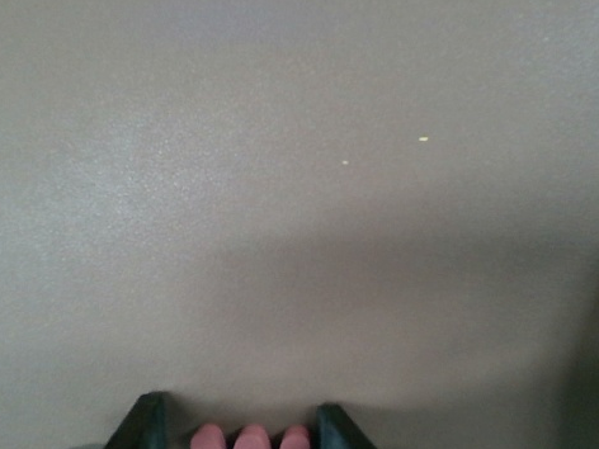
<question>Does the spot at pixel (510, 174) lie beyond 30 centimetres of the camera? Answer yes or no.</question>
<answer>No.</answer>
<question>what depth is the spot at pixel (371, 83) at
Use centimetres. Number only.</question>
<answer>14.8</answer>
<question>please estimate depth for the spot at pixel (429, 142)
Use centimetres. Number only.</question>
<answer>14.7</answer>
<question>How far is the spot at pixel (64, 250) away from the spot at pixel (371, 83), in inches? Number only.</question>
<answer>4.3</answer>
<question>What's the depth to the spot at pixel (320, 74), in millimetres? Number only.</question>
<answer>149</answer>
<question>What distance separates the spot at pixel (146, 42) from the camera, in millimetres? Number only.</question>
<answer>152</answer>
